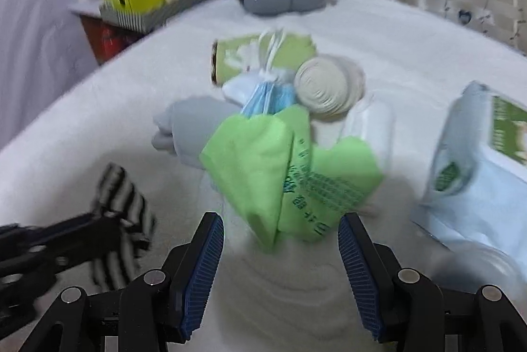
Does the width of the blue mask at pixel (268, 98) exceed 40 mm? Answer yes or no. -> No
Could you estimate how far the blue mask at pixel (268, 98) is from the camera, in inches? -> Roughly 7.2 in from the viewpoint.
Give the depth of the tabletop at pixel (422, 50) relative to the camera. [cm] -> Somewhere near 33.7 cm.
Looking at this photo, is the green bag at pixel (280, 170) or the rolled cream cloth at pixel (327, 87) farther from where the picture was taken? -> That's the rolled cream cloth.
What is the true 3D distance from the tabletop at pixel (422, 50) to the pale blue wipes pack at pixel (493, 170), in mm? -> It comes to 257 mm.
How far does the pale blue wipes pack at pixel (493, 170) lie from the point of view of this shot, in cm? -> Roughly 13.3 cm from the viewpoint.
